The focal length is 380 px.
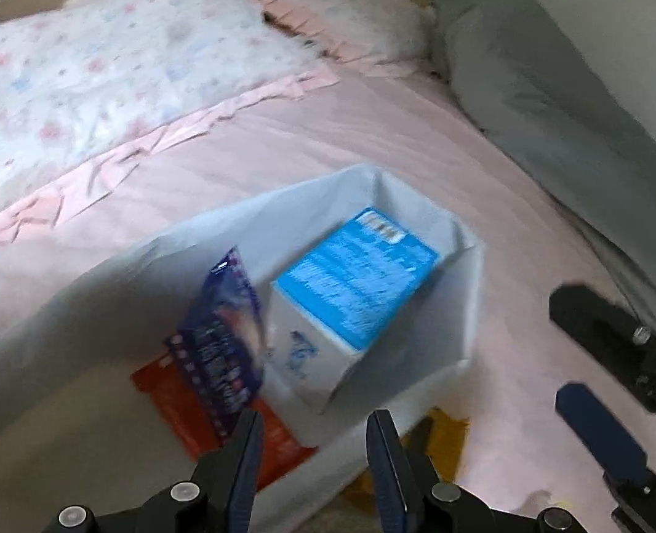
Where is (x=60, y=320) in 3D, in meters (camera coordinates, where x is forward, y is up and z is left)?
(0.145, -0.021, 0.126)

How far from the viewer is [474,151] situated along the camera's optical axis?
1.962ft

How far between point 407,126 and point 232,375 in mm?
507

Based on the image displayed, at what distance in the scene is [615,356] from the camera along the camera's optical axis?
0.297 feet

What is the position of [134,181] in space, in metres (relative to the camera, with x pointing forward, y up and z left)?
(0.337, 0.090, 0.190)

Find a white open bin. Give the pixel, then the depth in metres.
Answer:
(467, 274), 0.233 metres

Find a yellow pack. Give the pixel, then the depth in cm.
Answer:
(448, 440), 24.5 cm

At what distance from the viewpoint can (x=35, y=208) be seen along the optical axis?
0.877 ft

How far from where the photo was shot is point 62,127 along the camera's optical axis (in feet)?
0.936

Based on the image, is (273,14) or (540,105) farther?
(273,14)

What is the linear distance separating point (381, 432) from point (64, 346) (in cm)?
16.0

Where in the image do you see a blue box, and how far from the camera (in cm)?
(356,274), 21.8 cm

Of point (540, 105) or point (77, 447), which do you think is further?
point (540, 105)

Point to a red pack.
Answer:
(184, 421)

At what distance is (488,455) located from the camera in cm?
26.1

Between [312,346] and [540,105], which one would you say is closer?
[312,346]

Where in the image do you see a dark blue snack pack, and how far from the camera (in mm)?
[221, 348], 181 mm

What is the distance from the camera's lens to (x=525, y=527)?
0.060m

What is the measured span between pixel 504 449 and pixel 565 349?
0.570 ft

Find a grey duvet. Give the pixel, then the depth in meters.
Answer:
[584, 120], 0.558 meters

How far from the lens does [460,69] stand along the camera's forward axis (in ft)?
2.306

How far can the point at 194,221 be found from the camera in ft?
0.640

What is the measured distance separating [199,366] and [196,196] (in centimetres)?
22.2
